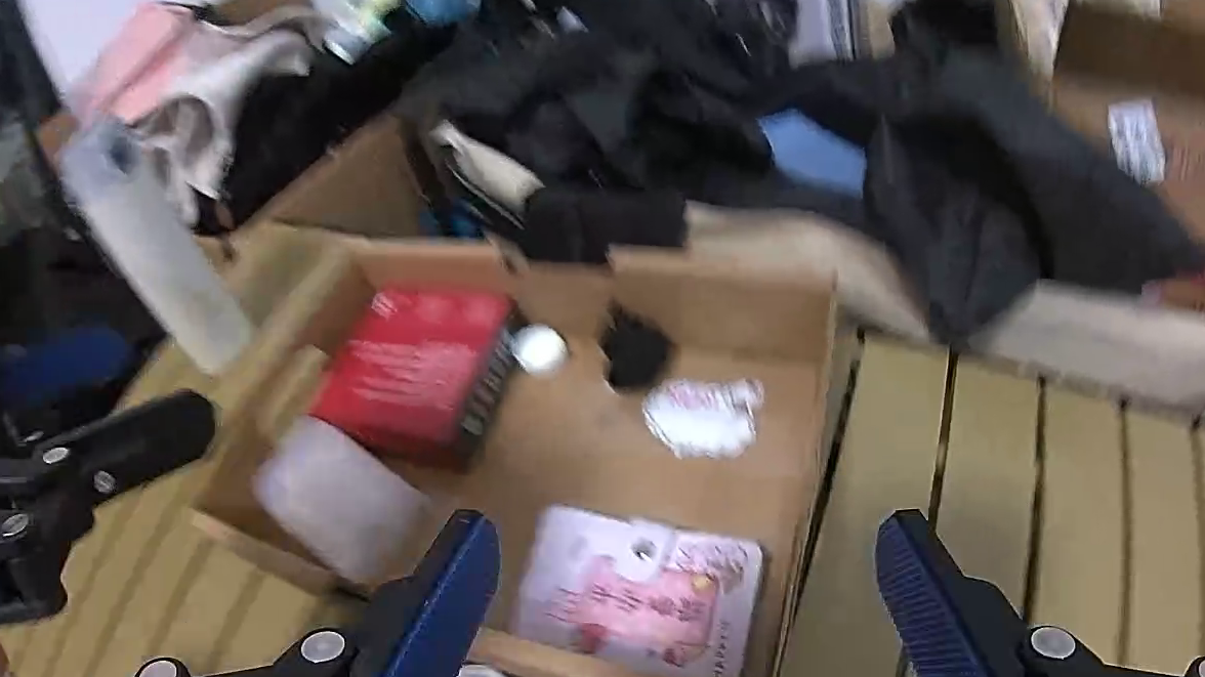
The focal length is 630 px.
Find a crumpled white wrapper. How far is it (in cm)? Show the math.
Pixel: (705, 415)
Opposite edges: (645, 419), (757, 419)
Size in the image = 757 - 645 = 112 px
Actual size ≈ 6.1 cm
Distance = focal length * actual size / size in the image = 630 * 6.1 / 112 = 34.3 cm
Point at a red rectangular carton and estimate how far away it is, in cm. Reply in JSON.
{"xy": [413, 364], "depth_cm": 33.7}
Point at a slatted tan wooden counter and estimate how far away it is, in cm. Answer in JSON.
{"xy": [1160, 527], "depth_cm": 26.6}
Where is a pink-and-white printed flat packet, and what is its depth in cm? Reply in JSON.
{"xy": [643, 594], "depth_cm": 26.0}
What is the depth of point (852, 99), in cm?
55.1
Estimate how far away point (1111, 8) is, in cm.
28.6
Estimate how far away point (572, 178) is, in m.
0.52
